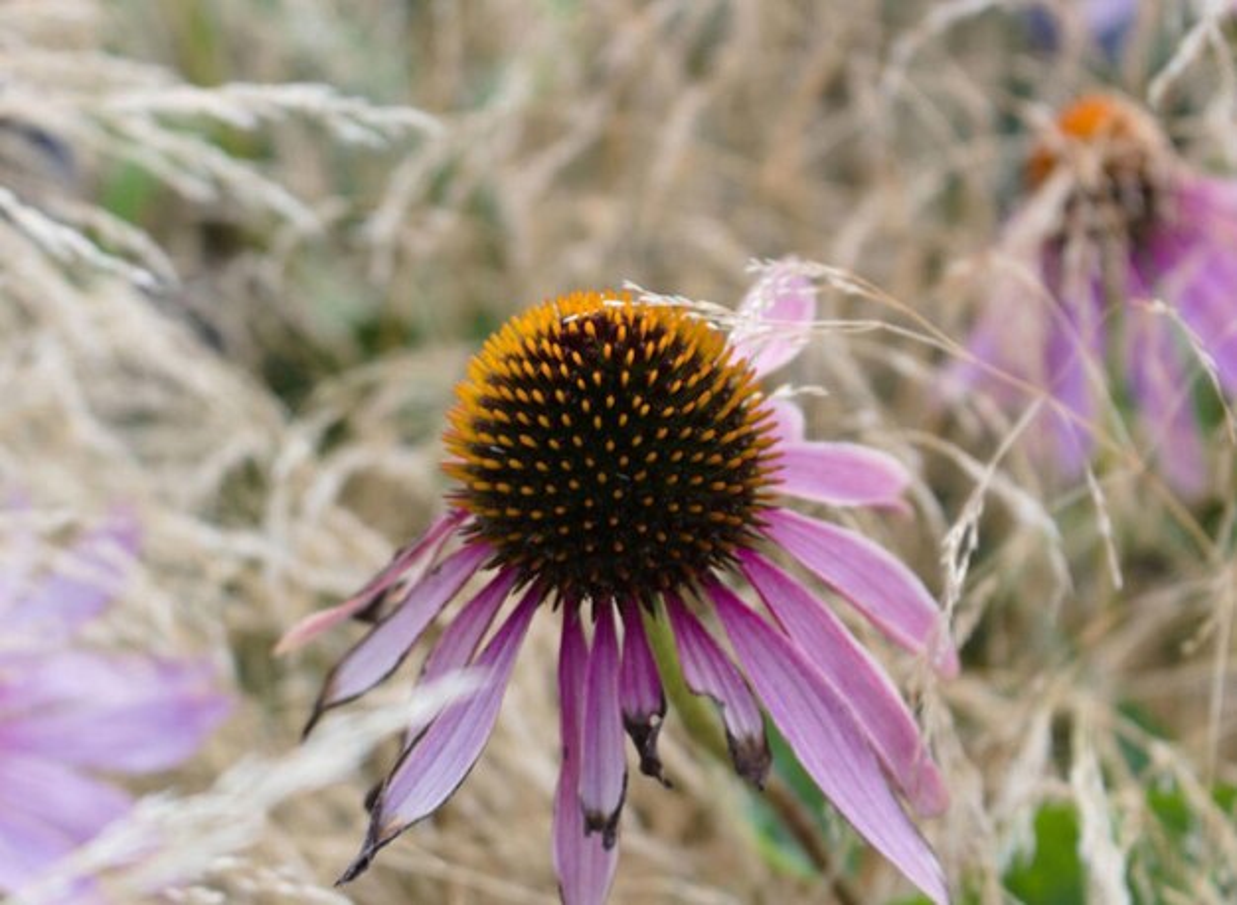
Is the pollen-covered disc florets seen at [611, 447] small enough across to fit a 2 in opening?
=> yes
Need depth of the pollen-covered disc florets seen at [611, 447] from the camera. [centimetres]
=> That's 26.7 cm.
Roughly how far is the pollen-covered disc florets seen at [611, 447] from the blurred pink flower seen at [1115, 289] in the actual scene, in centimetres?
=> That's roughly 17.2 cm.
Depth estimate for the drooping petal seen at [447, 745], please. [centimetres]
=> It's roughly 25.3 cm from the lens.
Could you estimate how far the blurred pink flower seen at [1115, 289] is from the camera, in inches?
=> Roughly 16.4 in from the viewpoint.
